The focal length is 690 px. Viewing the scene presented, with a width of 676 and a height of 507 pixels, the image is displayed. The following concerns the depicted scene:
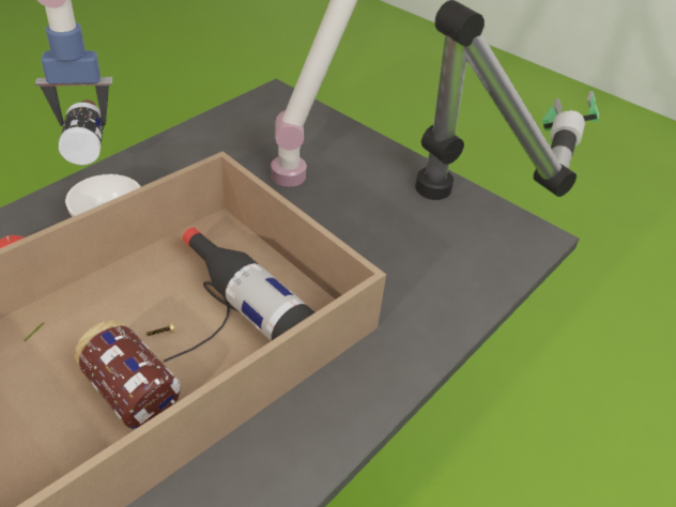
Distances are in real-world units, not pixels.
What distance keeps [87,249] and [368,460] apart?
554 millimetres

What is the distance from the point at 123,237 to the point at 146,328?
0.177 m

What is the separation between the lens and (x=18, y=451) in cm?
89.4

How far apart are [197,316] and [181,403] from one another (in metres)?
0.272

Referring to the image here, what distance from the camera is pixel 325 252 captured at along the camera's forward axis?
3.579 feet

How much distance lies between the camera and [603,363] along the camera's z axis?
189.3 centimetres

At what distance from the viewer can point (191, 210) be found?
1.224 m

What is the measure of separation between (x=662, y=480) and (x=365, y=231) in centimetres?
99.8

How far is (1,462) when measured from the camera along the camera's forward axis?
88.1 centimetres

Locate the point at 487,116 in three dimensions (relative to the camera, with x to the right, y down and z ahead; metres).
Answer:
(0.606, -0.559, 2.799)

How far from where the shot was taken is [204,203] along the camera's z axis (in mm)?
1238

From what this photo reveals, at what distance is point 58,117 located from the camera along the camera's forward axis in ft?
4.041

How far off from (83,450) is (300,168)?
26.02 inches

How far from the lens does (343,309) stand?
3.219ft

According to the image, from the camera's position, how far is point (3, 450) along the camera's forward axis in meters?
0.893

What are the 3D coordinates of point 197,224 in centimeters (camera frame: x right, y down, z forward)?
(-25.5, -5.3, 124.5)

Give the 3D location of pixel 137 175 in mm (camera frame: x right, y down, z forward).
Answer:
(-392, -152, 1340)

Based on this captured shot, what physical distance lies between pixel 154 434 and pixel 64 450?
173 mm
